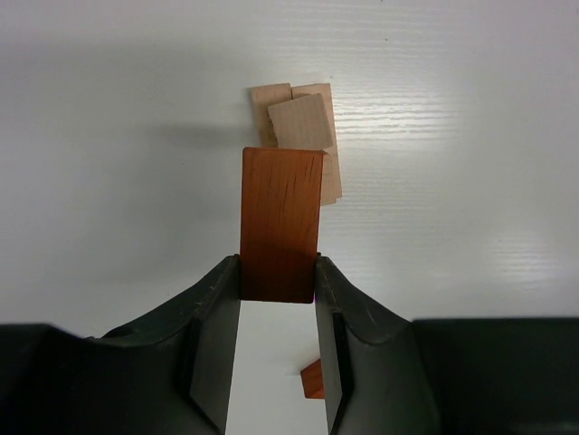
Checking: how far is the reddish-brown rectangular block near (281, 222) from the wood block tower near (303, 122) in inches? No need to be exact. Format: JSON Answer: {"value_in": 3}
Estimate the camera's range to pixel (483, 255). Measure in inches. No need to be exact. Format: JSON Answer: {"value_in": 11}
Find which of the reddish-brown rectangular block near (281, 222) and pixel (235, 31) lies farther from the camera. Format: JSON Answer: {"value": "pixel (235, 31)"}
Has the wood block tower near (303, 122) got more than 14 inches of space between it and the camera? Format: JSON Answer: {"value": false}
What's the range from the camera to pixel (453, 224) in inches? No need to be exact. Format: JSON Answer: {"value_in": 11}
